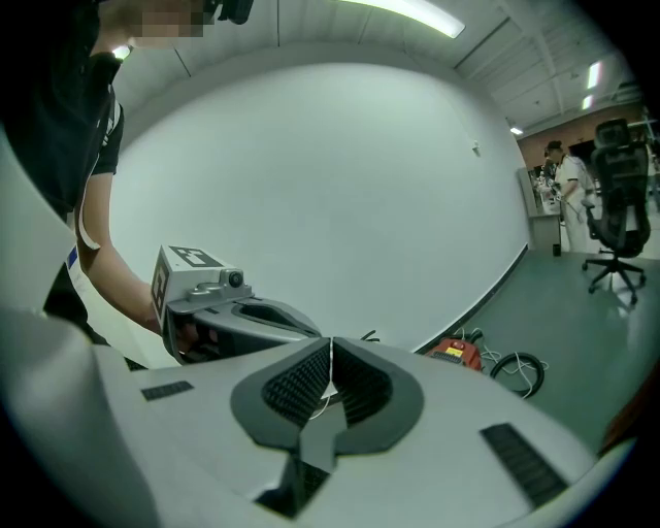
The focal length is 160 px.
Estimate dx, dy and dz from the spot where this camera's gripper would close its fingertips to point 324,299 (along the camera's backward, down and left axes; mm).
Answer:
(-654, 137, 21)

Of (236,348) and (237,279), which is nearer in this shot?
(236,348)

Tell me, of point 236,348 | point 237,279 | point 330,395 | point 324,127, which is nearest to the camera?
point 236,348

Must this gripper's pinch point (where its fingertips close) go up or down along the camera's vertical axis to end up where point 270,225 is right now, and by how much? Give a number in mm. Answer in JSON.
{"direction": "up", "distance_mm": 224}

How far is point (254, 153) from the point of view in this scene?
64.2cm

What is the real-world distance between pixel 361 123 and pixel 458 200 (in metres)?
0.833

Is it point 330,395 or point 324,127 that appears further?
point 330,395

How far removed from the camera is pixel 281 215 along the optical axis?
27.42 inches

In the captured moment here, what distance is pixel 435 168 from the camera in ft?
2.703

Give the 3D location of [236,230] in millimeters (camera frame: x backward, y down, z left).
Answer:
(-665, -149, 443)

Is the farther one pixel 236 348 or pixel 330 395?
pixel 330 395

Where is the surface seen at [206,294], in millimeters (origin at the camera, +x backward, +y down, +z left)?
(-117, 30, 111)

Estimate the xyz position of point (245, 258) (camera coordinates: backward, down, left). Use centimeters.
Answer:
(-68.2, -1.6, 39.9)

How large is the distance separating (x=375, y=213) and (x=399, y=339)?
30.03 inches

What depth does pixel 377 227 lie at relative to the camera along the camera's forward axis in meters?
0.782

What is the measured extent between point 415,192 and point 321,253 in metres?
0.664

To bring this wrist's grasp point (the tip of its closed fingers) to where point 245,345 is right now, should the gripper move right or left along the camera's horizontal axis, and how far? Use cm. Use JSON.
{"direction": "left", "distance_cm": 5.0}

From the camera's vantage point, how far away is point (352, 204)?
2.463 ft

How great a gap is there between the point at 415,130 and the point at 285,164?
90.1 cm

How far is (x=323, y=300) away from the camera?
760 millimetres

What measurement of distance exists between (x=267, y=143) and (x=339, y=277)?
78.6 centimetres

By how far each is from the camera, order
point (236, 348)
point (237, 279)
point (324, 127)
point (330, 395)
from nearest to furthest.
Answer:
1. point (236, 348)
2. point (237, 279)
3. point (324, 127)
4. point (330, 395)

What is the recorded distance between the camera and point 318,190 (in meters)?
0.717

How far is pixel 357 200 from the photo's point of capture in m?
0.753

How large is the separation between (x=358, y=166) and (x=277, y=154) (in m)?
0.419

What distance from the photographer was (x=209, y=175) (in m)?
0.611

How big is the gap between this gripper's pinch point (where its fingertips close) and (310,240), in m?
0.647
